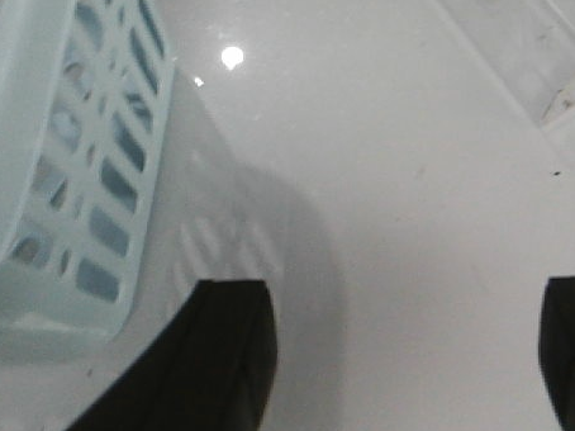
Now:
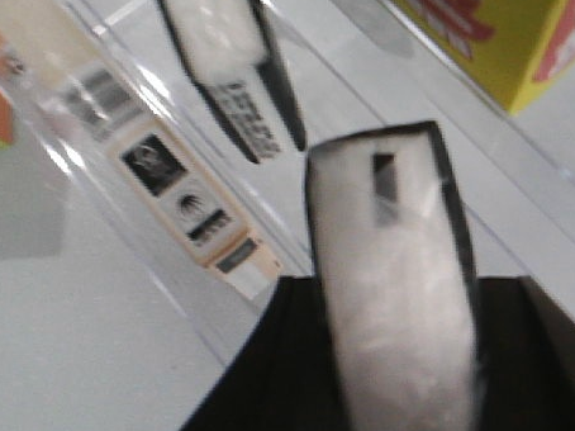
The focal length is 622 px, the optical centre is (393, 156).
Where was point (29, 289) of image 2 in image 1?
out of view
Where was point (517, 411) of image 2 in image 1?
on the gripper
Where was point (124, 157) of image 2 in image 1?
out of view
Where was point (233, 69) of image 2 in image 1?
out of view
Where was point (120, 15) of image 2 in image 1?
out of view
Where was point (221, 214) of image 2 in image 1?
out of view
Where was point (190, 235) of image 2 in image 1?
out of view
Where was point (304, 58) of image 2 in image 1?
out of view
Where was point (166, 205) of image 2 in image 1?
out of view
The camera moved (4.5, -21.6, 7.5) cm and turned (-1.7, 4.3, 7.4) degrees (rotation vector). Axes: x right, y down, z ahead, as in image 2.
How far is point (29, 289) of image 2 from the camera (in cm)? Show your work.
Match in image 1: out of view, so can't triangulate
Depth ≈ 30.0 cm
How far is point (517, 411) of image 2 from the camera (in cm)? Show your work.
Match in image 1: it moves with the camera, so can't triangulate
Depth ≈ 8.6 cm
